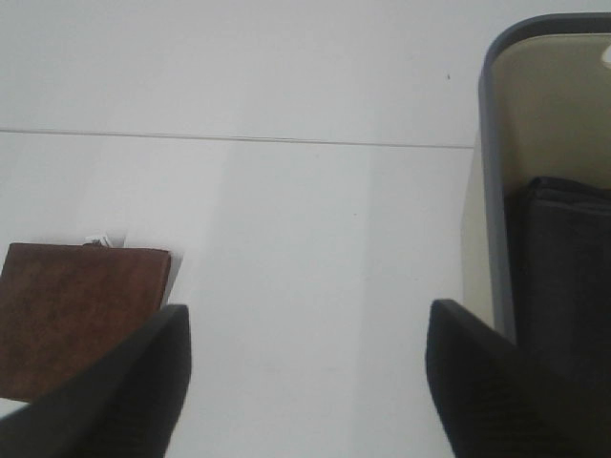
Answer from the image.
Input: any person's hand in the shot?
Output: No, none visible
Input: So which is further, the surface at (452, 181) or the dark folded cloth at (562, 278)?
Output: surface at (452, 181)
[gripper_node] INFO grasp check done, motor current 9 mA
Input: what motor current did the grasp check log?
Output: 9 mA
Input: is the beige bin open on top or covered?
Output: Open on top
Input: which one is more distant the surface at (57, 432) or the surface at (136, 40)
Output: surface at (136, 40)
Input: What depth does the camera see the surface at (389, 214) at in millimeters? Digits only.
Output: 482
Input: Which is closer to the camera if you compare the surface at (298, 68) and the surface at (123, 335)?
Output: surface at (123, 335)
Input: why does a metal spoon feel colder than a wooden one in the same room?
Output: Metal conducts heat away from your hand faster than wood does.
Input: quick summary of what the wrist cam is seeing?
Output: A white surface with a flat brown cloth-like piece on the left, a beige bin with black material inside on the right, and two dark blurry gripper tips at the bottom.
